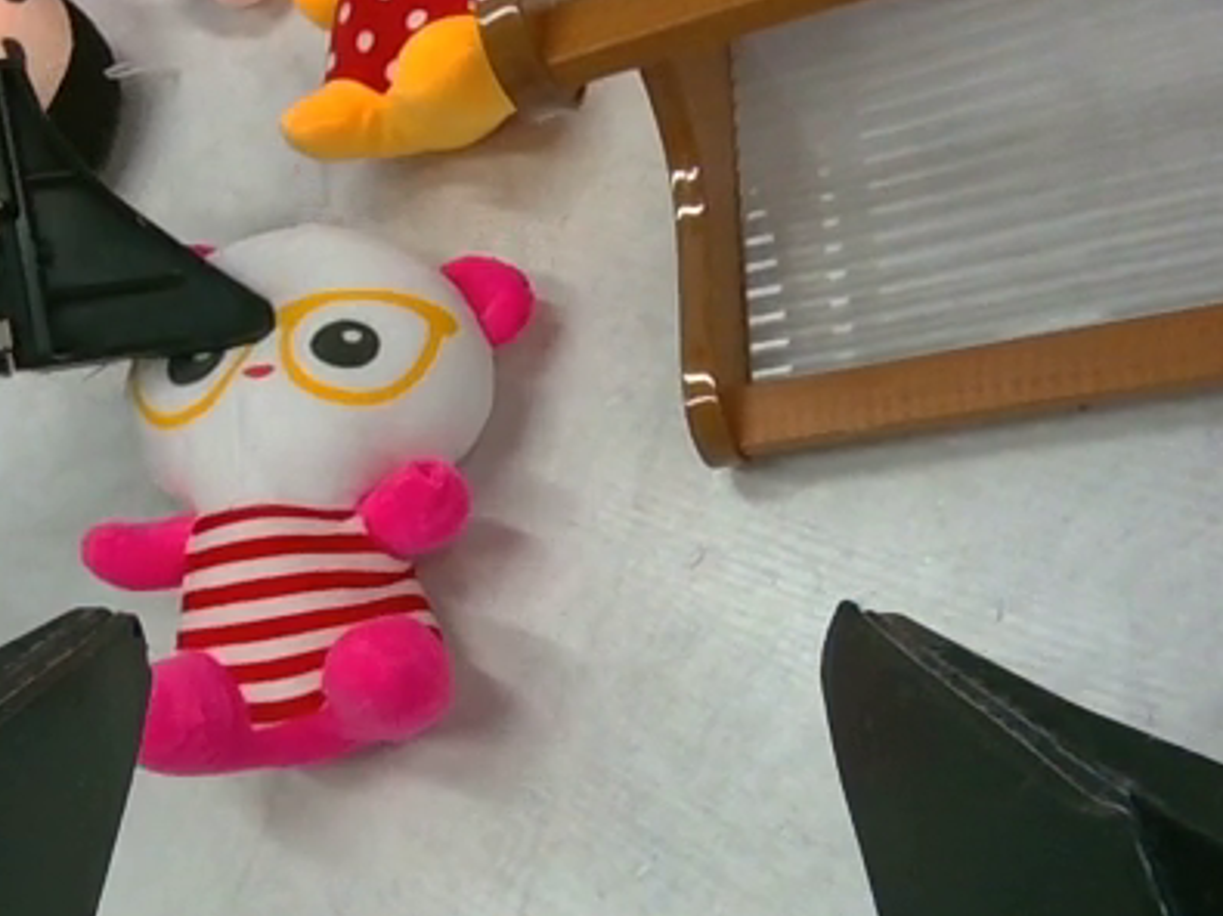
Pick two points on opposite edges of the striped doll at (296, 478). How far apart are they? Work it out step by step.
Actual size: about 18.6 cm
Edge pixels: (236, 768), (349, 229)
Apparent size = sqrt((349 - 236)^2 + (768 - 229)^2) = 551 px
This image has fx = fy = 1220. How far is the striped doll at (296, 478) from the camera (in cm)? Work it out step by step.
Depth = focal length * actual size / apparent size = 1220 * 18.6 / 551 = 41.2 cm
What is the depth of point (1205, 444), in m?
0.33
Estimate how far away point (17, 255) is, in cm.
38.7
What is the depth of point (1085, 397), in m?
0.33
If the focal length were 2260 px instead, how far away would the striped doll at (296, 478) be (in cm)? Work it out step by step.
Depth = focal length * actual size / apparent size = 2260 * 18.6 / 551 = 76.3 cm
